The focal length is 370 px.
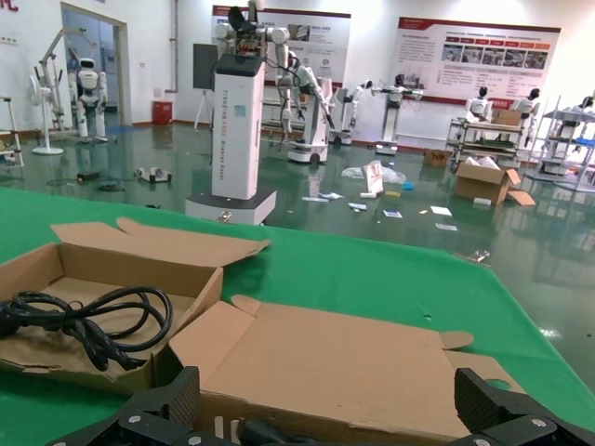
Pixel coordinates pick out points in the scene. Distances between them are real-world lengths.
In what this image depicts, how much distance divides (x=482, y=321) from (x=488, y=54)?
6.96m

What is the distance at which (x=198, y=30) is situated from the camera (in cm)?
657.3

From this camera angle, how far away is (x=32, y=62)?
4826mm

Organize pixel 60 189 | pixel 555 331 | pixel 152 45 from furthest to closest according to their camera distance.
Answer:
pixel 152 45 → pixel 60 189 → pixel 555 331

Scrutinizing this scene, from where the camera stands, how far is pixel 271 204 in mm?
2952

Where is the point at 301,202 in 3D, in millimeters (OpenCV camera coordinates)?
(22, -236, 3739)

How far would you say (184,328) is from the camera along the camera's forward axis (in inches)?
14.38

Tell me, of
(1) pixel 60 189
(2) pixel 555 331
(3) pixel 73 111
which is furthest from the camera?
(3) pixel 73 111

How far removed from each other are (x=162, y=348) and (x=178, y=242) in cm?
32.3

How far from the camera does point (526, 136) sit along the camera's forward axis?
228.13 inches

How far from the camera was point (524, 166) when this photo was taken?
6.01m

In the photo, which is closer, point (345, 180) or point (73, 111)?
point (345, 180)

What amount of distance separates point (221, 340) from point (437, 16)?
7196 millimetres

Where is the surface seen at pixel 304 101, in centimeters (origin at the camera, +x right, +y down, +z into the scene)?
(7.7, -192.4, 567.1)

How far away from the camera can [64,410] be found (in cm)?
31.8

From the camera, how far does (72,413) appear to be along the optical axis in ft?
1.03

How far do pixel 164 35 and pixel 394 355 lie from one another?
757.4 cm

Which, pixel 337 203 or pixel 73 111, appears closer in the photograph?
pixel 337 203

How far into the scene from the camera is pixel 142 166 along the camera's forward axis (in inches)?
177.27

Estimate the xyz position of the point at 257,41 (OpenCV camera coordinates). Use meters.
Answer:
(-0.291, -1.291, 2.541)

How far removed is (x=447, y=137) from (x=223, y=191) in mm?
5207

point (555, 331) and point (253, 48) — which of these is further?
point (253, 48)

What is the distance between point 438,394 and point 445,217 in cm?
363.7
